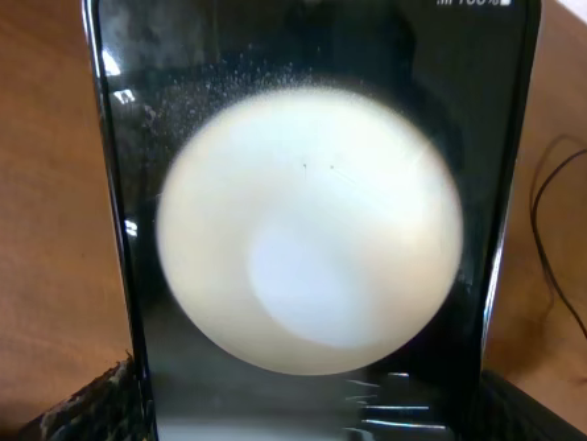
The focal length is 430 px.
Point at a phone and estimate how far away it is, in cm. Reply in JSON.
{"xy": [429, 58], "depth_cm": 7.9}
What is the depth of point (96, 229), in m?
0.38
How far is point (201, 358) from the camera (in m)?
0.09
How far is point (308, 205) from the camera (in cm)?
8.3
